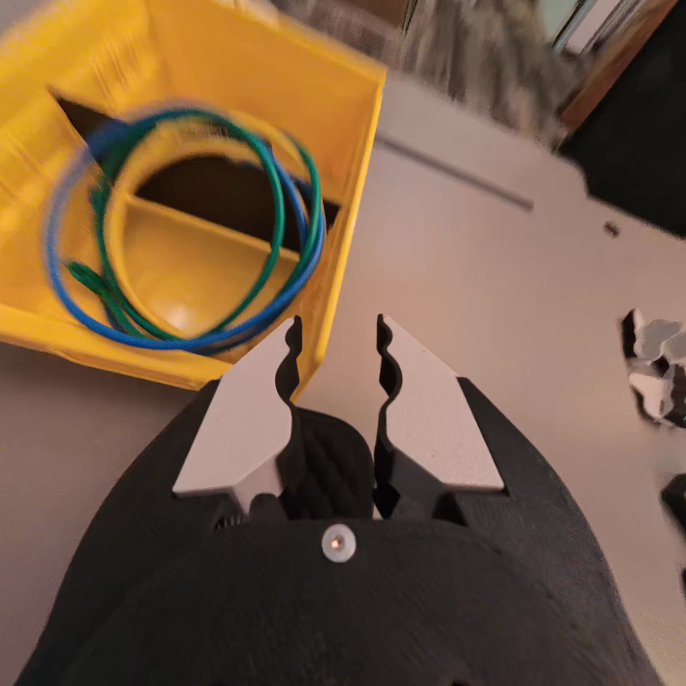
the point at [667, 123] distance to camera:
22.2 in
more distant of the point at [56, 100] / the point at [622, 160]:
The point at [622, 160]
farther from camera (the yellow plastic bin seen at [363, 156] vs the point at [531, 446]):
The yellow plastic bin seen at [363, 156]
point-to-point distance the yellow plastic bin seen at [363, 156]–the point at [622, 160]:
29.5 in
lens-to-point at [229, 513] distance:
2.5 in
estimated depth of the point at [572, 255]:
16.7 in
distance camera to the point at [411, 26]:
84.4 in
